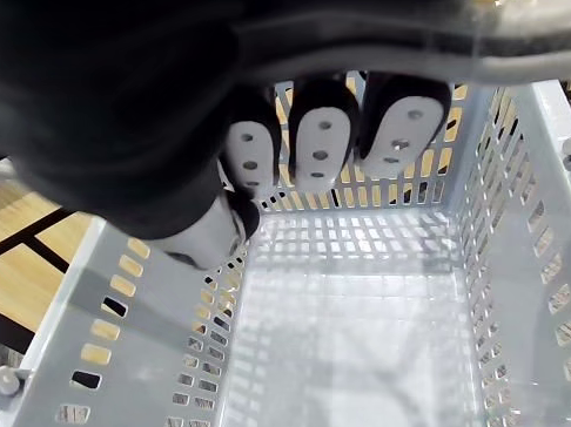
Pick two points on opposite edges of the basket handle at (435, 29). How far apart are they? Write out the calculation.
Actual size ≈ 1.4 cm
Endpoints: (433, 2), (439, 80)
Apparent size = sqrt((439 - 433)^2 + (80 - 2)^2) = 78 px
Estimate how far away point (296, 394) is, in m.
0.310
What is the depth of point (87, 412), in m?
0.193
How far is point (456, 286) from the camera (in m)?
0.316
